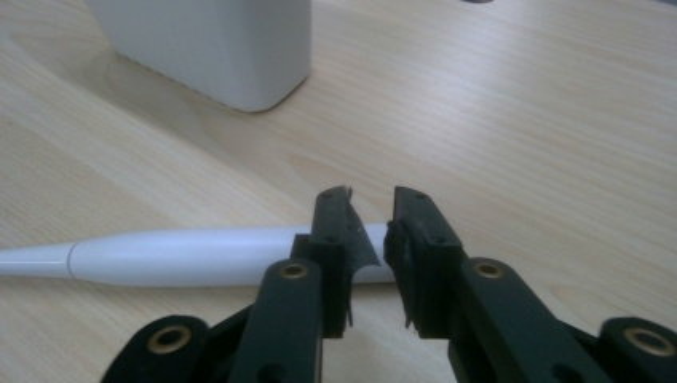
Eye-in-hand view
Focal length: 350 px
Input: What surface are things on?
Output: a light wood-grain surface
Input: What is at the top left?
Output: a white block-like object with rounded corners
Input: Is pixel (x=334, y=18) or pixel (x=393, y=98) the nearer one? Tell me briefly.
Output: Pixel (x=393, y=98), I think.
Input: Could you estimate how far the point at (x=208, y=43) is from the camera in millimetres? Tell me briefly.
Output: Roughly 180 mm.
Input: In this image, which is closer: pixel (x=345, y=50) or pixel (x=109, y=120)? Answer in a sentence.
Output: Pretty sure it's pixel (x=109, y=120).
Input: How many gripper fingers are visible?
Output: two
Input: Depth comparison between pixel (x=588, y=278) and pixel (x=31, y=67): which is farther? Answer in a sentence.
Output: Pixel (x=31, y=67) is the more distant one.
